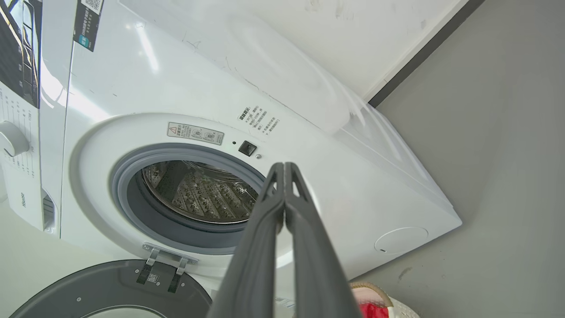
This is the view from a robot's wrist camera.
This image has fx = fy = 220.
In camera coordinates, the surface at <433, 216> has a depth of 16.6 inches.
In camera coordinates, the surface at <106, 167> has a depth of 14.7 inches.
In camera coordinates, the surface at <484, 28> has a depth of 24.7 inches.
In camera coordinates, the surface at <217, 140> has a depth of 13.2 inches.
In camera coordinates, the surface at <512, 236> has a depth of 14.8 inches.
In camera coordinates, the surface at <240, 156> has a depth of 14.0 inches.
